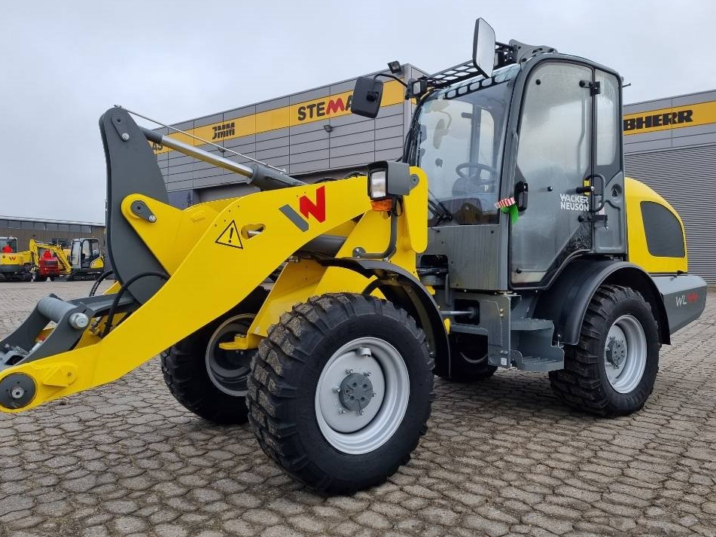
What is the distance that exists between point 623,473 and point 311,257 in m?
2.18

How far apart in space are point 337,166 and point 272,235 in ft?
57.4

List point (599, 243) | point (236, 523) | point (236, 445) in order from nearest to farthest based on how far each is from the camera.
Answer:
point (236, 523) < point (236, 445) < point (599, 243)

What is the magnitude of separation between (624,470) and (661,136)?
20417 millimetres

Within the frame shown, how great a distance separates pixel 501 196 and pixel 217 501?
2.65 meters

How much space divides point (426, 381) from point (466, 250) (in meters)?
1.34

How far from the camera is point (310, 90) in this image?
20.4 m

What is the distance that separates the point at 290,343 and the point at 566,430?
239cm

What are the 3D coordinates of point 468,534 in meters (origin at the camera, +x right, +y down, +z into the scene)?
(0.49, 1.17, 2.53)

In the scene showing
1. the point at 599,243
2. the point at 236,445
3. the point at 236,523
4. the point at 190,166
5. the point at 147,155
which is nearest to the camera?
the point at 236,523

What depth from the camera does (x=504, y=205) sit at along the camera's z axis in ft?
13.0

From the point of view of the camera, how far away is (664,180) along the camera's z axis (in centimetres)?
2064

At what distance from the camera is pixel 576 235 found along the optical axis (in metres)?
4.49

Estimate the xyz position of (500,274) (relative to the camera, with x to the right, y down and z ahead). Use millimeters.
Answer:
(988, 41, 3983)

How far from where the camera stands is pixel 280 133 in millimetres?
21584

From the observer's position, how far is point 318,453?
2753 mm

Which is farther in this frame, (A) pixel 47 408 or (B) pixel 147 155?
(A) pixel 47 408

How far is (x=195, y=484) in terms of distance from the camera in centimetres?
309

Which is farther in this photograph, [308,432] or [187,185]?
[187,185]

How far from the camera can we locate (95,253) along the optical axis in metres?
34.9

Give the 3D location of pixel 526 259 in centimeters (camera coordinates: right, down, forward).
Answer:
(124, -7, 422)

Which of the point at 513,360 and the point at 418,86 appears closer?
the point at 513,360

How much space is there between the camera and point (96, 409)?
4.77 metres
